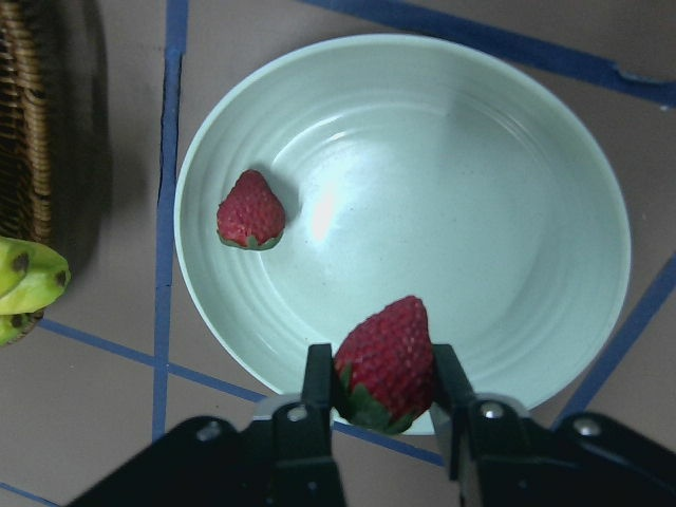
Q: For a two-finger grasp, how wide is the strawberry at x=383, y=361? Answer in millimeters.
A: About 26 millimeters.
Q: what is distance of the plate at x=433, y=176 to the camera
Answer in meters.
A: About 0.208 meters.
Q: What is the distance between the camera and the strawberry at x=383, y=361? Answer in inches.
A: About 5.1 inches.
